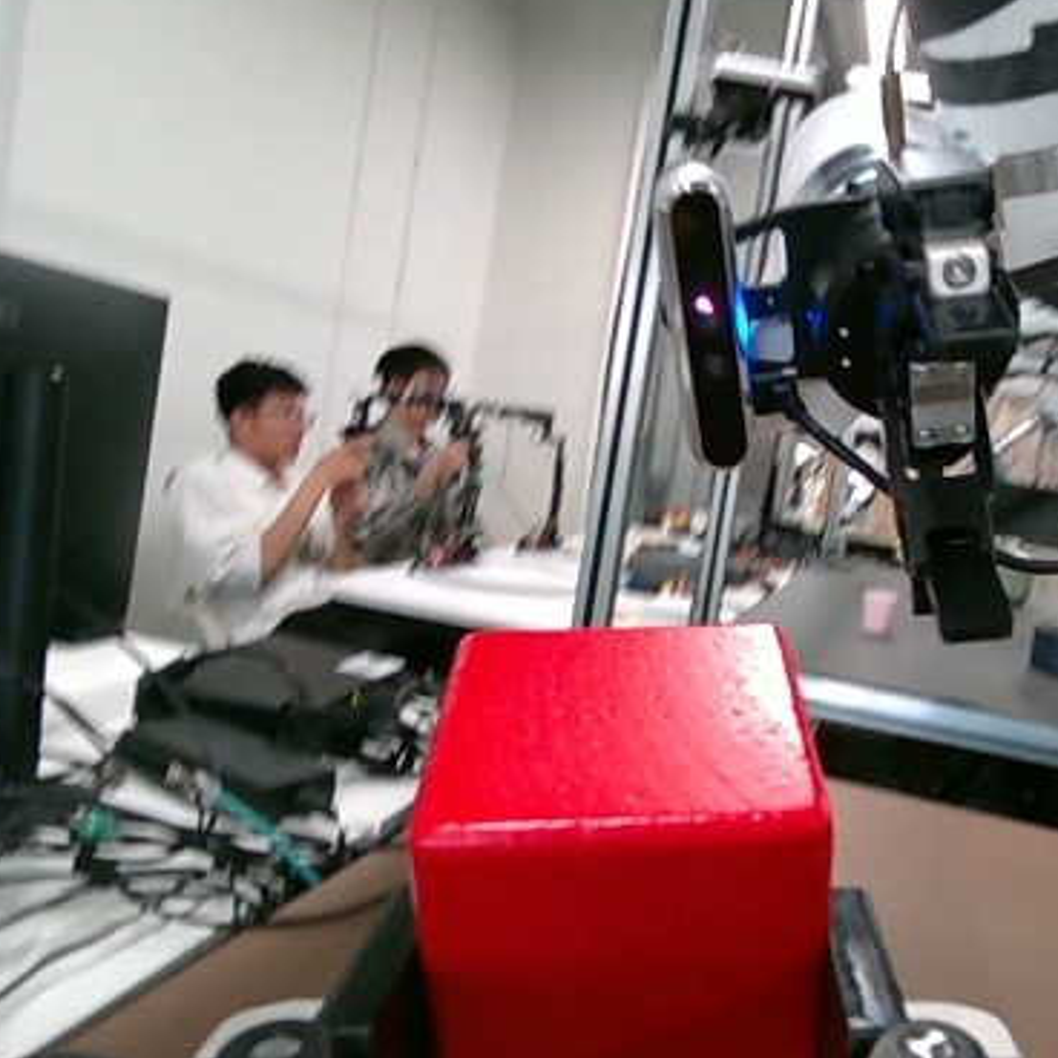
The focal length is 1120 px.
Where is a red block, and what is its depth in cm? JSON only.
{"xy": [622, 812], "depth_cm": 13.3}
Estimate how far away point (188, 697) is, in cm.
103.5
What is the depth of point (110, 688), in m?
1.130
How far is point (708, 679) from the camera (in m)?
0.156
